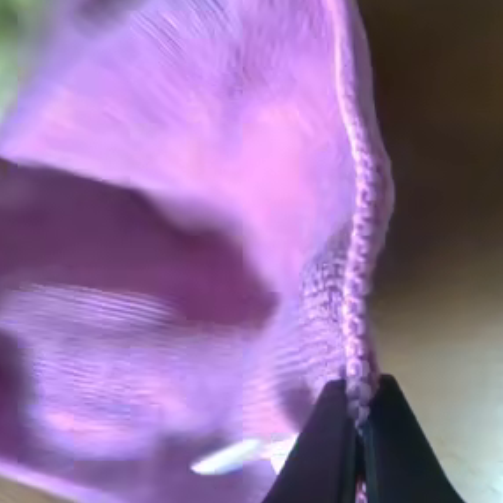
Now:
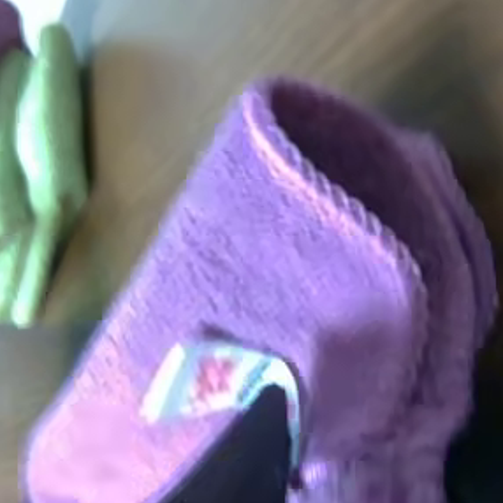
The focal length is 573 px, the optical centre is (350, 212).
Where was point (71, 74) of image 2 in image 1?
out of view
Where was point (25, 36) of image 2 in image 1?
out of view
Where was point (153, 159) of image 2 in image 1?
out of view
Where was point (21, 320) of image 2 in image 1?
out of view
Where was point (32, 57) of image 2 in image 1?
out of view
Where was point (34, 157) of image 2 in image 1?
out of view
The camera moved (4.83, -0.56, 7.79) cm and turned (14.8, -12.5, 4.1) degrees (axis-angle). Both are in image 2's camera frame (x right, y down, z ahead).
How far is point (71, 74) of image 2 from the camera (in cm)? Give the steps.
In image 1: out of view, so can't triangulate
Depth by eye ≈ 33.1 cm
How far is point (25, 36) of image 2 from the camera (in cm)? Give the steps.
In image 1: out of view, so can't triangulate
Depth by eye ≈ 34.6 cm
